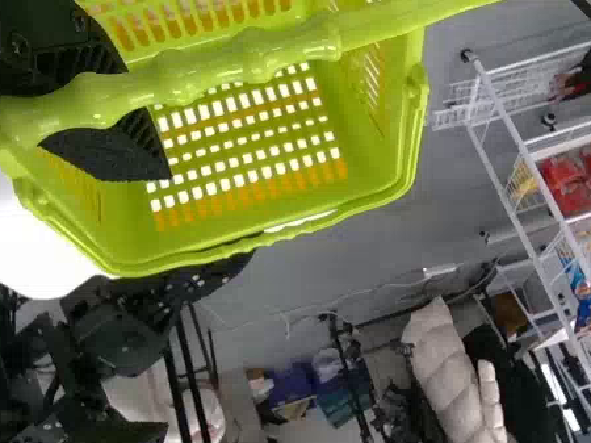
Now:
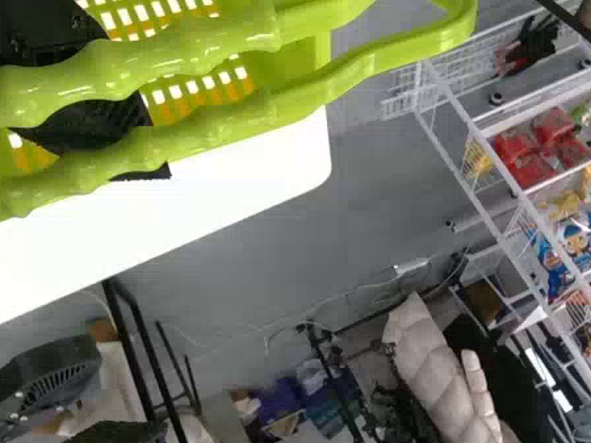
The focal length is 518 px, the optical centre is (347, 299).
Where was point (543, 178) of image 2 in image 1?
[586, 208]
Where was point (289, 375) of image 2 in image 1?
[305, 361]
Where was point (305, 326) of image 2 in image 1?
[327, 316]
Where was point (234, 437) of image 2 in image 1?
[245, 414]
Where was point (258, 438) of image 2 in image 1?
[267, 417]
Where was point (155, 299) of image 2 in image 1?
hidden
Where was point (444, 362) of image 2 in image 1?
[460, 369]
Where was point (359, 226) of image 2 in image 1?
[394, 226]
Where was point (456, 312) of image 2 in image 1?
[478, 320]
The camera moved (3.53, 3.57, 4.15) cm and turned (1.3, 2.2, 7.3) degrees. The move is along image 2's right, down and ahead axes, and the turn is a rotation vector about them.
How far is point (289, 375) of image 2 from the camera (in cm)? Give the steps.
Same point in image 1: (305, 361)
Lens distortion: small
With the camera's turn undone = (305, 361) rotated by (-1.3, -2.2, -7.3) degrees = (294, 379)
Parallax in x = 294 - 289 = 5 px, too small to triangulate
Depth by eye ~ 420.1 cm
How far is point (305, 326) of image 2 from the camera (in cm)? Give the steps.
Same point in image 1: (327, 316)
Lens distortion: small
With the camera's turn undone = (327, 316) rotated by (-1.3, -2.2, -7.3) degrees = (310, 331)
Parallax in x = 310 - 305 = 5 px, too small to triangulate
Depth by eye ~ 340.7 cm
